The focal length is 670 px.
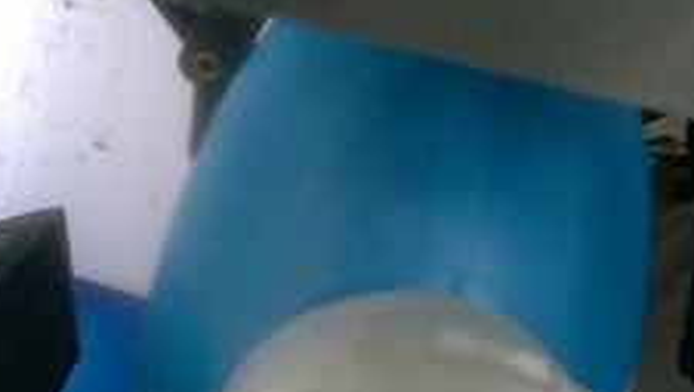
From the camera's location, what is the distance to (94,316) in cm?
34.3

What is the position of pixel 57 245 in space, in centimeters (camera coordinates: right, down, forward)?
(-4.9, 0.8, 11.0)

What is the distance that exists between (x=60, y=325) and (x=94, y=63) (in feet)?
0.893

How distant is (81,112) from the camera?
358mm

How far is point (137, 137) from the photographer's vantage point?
36.2 centimetres

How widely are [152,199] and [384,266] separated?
0.319 m

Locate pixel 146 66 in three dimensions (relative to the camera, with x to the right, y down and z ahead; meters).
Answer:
(-0.108, -0.070, 0.353)

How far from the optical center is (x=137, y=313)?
1.180ft

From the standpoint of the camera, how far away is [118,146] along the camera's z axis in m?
0.363

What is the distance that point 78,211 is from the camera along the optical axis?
37.1 cm

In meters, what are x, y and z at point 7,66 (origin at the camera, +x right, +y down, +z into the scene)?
(-0.184, -0.070, 0.351)

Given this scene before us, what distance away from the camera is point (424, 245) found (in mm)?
72

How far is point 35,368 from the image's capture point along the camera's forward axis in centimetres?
10.3

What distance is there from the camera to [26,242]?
10.1 centimetres

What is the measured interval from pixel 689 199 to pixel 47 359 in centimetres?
58.6

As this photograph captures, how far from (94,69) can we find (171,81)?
0.042 m
